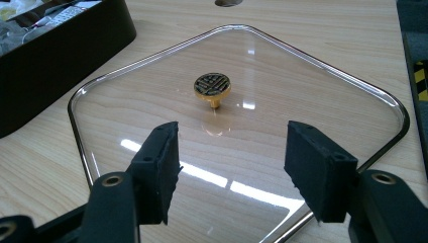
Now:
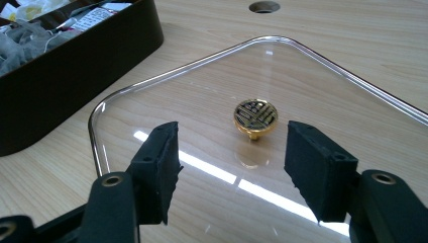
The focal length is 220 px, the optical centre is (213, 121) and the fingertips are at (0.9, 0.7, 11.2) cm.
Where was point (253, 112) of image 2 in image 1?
[210, 83]
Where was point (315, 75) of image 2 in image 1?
[269, 54]
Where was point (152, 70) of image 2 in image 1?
[126, 60]
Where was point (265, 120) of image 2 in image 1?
[220, 88]
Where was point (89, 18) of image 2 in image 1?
[63, 16]
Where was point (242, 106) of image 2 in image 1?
[201, 79]
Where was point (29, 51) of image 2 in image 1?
[6, 45]
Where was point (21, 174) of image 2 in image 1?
[7, 155]
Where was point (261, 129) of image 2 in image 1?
[216, 94]
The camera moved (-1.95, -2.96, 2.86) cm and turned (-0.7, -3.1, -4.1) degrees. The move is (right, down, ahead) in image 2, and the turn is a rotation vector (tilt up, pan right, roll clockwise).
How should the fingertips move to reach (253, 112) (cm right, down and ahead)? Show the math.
Same point in image 1: (210, 83)
Lens distortion: small
Without the rotation = (210, 83) rotated by (0.7, 3.1, 4.1) degrees = (225, 80)
Disparity in y = 80 − 112 = -32 px
Pixels from centre = 80 − 121 = -41 px
Depth = (focal length × move down − pixels from centre × move ahead) / disparity = (220 × (-2.96) − (-41) × 2.86) / (-32) = (-651.2 − (-117.26)) / (-32) = -533.94 / (-32) = 16.7 cm
Right of the camera = (x − centre x) × depth / focal length = (253 − 213) × 16.7 / 220 = 3.0 cm
Down from the camera = (y − centre y) × depth / focal length = (112 − 121) × 16.7 / 220 = -0.7 cm
From the fingertips = (right, down, depth) − fingertips = (3.0, -0.7, 16.7) − (0.9, 0.7, 11.2) = (2.1, -1.4, 5.5) cm
Would the fingertips close on that exact spot? no
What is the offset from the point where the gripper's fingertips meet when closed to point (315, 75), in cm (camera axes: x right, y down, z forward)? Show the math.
Same point in image 1: (269, 54)
Lens distortion: small
Without the rotation = (269, 54) rotated by (0.7, 3.1, 4.1) degrees = (287, 55)
Disparity in x = 287 − 315 = -28 px
Pixels from centre = 287 − 213 = 74 px
Depth = (focal length × move right − pixels from centre × move ahead) / disparity = (220 × (-1.95) − 74 × 2.86) / (-28) = (-429 − 211.64) / (-28) = -640.64 / (-28) = 22.9 cm
Right of the camera = (x − centre x) × depth / focal length = (315 − 213) × 22.9 / 220 = 10.6 cm
Down from the camera = (y − centre y) × depth / focal length = (75 − 121) × 22.9 / 220 = -4.8 cm
From the fingertips = (right, down, depth) − fingertips = (10.6, -4.8, 22.9) − (0.9, 0.7, 11.2) = (9.7, -5.5, 11.7) cm
Would the fingertips close on that exact spot? no
